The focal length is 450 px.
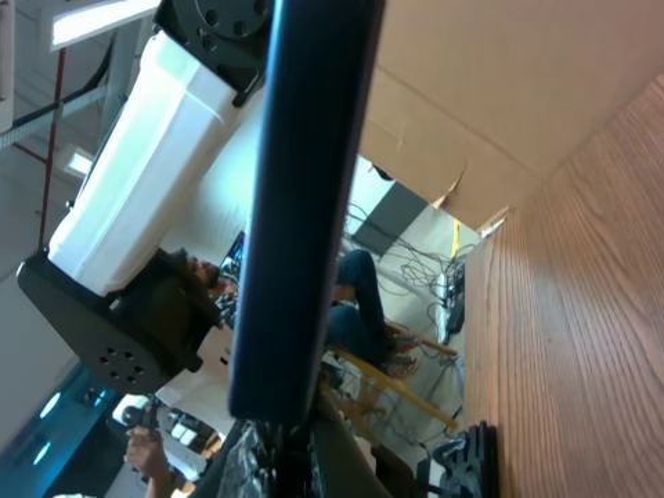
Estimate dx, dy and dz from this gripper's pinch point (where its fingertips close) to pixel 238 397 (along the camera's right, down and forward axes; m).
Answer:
(-0.006, -0.015, -0.036)

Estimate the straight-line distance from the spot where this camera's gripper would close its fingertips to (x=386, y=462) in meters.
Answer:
0.38

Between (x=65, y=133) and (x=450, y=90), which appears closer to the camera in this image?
(x=450, y=90)

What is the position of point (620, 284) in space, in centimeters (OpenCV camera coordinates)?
(30.9, 3.8, 50.0)

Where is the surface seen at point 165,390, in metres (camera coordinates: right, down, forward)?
(-0.128, 0.109, 0.337)

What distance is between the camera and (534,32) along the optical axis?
659mm

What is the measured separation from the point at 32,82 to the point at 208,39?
11.374 feet

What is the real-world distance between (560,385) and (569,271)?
6.37 inches

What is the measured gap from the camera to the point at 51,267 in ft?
0.98

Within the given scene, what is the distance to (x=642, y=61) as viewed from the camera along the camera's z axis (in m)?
0.65

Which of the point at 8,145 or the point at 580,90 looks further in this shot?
the point at 8,145

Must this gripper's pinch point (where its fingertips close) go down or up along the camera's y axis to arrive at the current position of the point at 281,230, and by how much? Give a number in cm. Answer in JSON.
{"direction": "up", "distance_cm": 3.7}

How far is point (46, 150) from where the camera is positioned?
342.3 centimetres

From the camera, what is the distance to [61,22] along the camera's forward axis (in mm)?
2007

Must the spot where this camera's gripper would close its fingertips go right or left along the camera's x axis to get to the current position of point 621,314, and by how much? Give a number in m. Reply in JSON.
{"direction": "right", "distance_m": 0.301}

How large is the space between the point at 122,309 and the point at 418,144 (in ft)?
2.02

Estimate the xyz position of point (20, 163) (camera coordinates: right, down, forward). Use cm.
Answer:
(-240.8, -65.6, 328.8)

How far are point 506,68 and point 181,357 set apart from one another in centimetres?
63.6

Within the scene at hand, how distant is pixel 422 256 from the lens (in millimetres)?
3494

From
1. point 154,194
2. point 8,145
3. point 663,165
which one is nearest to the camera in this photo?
point 154,194

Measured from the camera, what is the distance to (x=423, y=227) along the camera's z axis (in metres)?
3.75

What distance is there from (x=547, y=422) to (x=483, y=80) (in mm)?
503

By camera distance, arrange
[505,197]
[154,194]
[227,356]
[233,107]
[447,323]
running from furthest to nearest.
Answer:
[447,323] → [505,197] → [227,356] → [154,194] → [233,107]

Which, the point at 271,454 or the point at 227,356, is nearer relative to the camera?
the point at 271,454

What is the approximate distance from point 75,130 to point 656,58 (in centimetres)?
389.2

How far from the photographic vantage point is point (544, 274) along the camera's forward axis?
0.63 meters

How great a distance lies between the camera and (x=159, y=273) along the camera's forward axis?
1.153 feet
